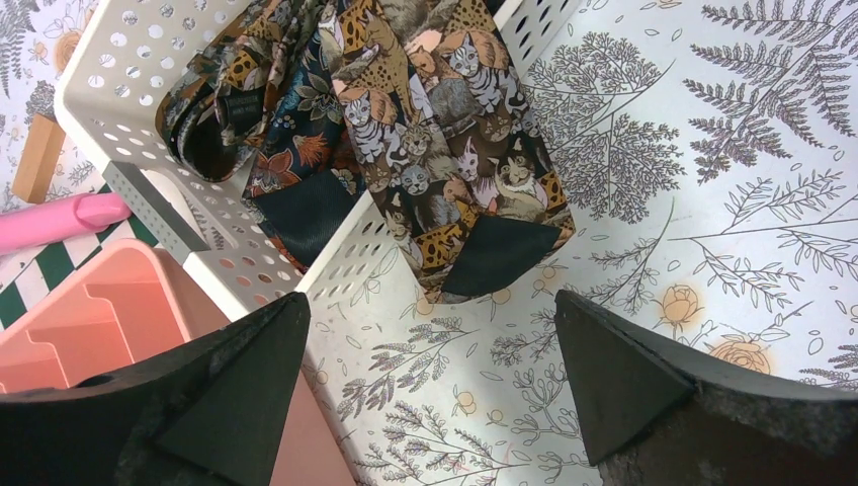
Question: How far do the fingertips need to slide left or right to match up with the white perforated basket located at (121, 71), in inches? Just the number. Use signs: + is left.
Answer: 7.7

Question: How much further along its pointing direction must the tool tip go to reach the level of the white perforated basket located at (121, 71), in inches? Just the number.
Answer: 7.0

